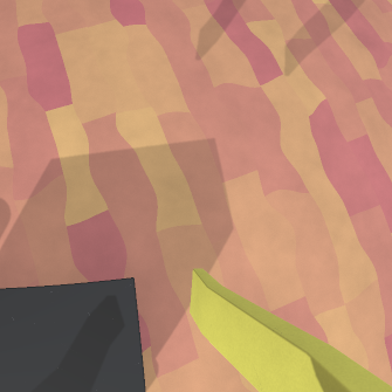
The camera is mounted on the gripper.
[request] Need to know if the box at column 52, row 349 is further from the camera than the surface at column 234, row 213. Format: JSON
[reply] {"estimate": false}
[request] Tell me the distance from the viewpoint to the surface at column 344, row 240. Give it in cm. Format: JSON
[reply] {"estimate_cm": 34.9}
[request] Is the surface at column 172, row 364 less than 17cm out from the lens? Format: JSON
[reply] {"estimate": false}
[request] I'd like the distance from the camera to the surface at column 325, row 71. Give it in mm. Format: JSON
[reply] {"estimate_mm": 403}
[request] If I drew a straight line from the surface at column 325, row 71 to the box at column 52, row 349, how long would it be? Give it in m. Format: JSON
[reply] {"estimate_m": 0.393}
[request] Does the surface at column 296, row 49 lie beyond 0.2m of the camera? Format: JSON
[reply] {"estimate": true}
